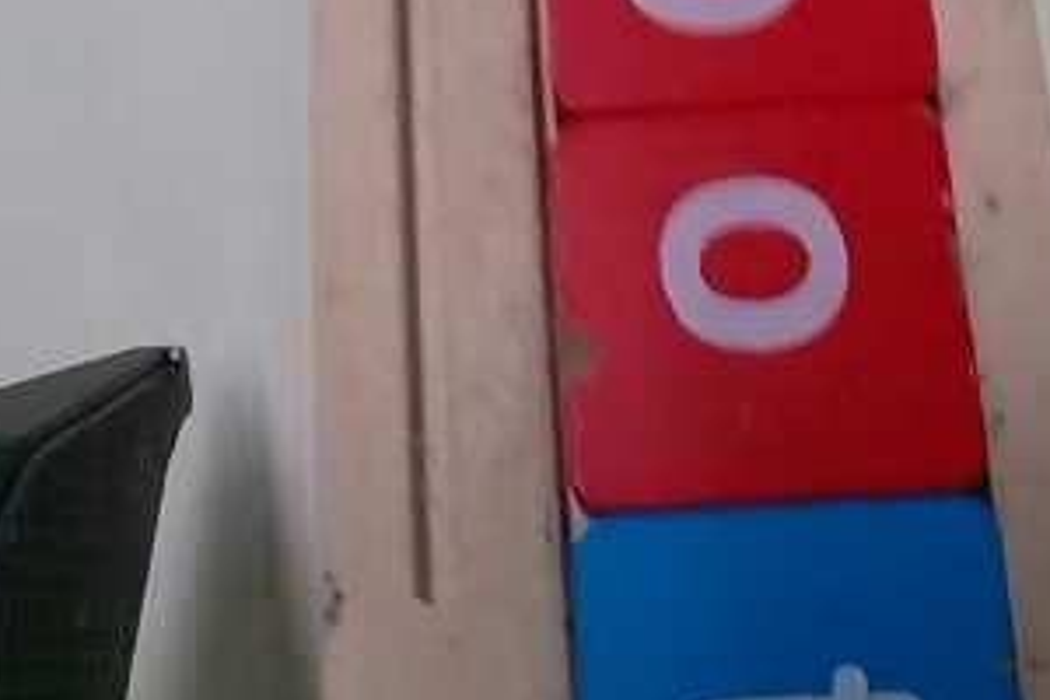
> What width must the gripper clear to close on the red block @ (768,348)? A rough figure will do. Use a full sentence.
The physical width of the red block @ (768,348) comes out to 29 millimetres.
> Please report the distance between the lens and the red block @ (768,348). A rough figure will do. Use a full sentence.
The red block @ (768,348) appears at a camera distance of 99 millimetres.
